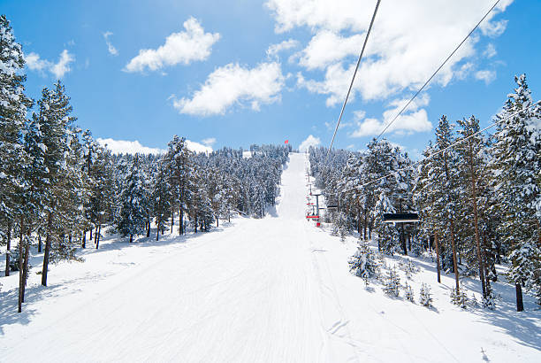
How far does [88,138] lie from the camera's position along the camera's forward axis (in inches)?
1160

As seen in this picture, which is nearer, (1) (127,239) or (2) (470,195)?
(2) (470,195)

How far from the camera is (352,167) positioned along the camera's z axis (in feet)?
121

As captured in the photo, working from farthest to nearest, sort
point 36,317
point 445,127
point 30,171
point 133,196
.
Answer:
point 133,196, point 445,127, point 30,171, point 36,317

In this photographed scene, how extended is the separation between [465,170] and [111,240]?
4512cm

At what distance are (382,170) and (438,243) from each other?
9995mm

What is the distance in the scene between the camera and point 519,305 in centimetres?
1532

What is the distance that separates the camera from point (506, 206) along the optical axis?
1472 cm

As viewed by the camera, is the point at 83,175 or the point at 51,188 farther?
the point at 83,175

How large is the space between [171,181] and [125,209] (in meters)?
7.20

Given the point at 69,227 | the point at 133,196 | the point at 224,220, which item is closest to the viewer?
the point at 69,227

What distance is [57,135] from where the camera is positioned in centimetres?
1488

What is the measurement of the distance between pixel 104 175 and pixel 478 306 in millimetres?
41787

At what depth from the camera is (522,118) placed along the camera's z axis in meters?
13.9

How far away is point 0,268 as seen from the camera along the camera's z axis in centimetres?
2339

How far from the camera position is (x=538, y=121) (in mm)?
13367

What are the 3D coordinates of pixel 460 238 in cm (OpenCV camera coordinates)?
(1621, 485, 1948)

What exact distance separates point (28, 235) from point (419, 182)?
1184 inches

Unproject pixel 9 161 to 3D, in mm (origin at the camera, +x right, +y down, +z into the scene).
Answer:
(-13399, -1020, 11742)

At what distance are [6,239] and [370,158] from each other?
31.7 metres

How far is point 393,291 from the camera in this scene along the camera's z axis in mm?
13562

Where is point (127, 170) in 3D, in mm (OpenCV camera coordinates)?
(-21262, -1646, 34094)

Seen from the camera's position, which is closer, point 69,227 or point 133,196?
point 69,227
